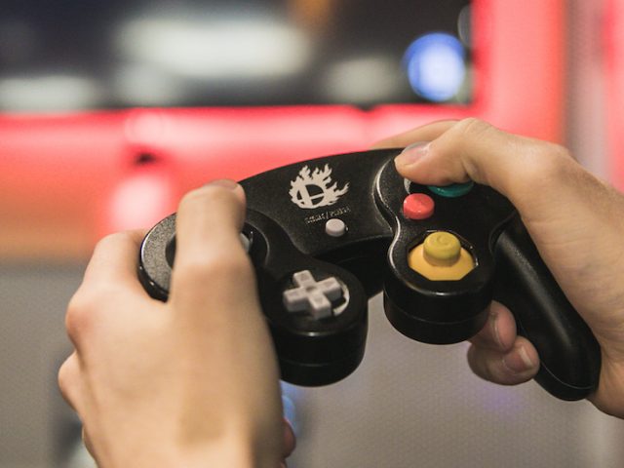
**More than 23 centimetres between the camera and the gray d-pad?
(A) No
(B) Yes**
B

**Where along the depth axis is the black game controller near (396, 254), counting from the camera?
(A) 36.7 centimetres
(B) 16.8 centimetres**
A

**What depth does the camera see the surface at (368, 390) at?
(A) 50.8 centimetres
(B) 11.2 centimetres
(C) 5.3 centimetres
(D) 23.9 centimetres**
A

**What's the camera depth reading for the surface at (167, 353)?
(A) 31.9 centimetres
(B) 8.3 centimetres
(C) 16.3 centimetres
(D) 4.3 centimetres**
A

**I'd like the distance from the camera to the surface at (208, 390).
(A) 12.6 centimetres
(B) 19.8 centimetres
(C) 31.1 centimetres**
C

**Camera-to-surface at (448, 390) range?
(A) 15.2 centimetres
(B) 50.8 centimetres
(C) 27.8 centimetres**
B

